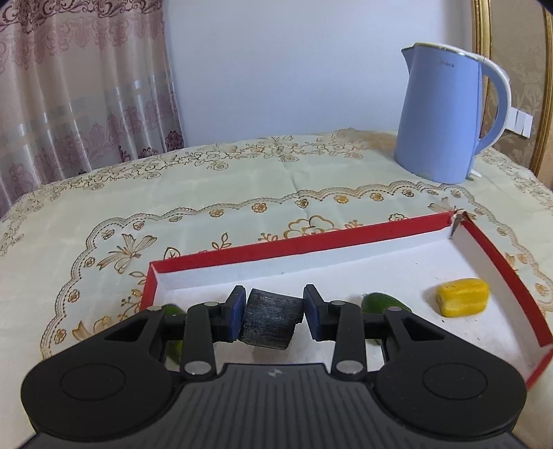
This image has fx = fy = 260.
The picture puts the spot at pixel column 270, row 338 at a depth of 12.6 cm.
Comparing how far the spot at pixel column 349, row 263 and the spot at pixel column 95, row 75 are from the camera, the farther is the spot at pixel column 95, row 75.
Looking at the spot at pixel column 262, row 61 and the spot at pixel column 422, row 225, the one further back is the spot at pixel column 262, row 61.
The segment joining the spot at pixel column 270, row 338 and the spot at pixel column 349, row 263 has a length of 12.9 cm.
The camera is separated from the spot at pixel column 112, row 401 by 4.1 cm.
The spot at pixel column 132, row 190 has a depth from the camera of 37.4 cm.
